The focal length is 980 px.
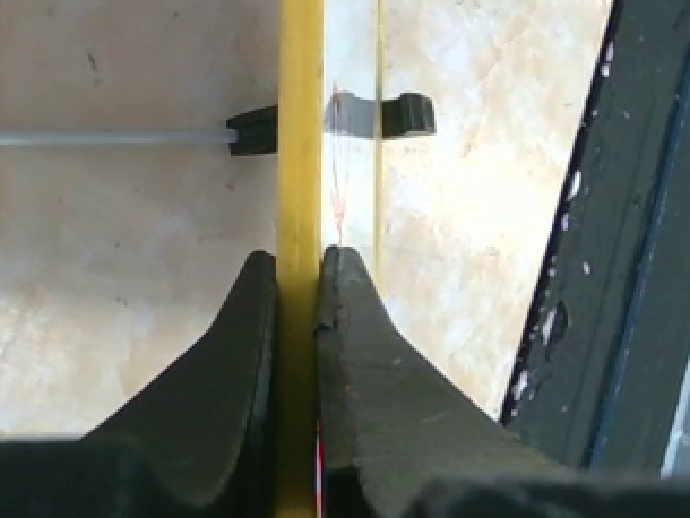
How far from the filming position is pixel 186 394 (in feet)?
0.297

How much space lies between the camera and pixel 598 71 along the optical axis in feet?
1.518

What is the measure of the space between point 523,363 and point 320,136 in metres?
0.329

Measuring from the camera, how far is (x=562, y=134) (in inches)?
17.61

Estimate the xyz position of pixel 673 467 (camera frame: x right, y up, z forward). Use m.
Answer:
(0.011, -0.007, 0.034)

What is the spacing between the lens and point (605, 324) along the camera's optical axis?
0.474 metres

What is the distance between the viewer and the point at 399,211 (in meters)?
0.387

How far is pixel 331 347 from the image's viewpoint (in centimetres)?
10.4

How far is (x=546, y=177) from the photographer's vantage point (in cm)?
44.3

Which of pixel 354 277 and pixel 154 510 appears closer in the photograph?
pixel 154 510

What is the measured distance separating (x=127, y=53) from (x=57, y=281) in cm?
7.5

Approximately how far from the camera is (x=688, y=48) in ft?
1.651

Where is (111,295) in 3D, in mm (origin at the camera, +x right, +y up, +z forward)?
(-74, -11, 309)

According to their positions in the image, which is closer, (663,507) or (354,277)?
(663,507)

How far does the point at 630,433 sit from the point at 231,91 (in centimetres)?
27.5

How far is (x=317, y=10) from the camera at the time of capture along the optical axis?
0.127 meters

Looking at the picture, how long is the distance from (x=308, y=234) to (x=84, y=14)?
7.63 inches

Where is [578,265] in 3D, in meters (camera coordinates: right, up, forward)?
(0.107, -0.002, 0.460)

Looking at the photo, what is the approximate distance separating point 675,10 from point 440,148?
0.598ft

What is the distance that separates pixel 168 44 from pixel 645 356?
29.7cm
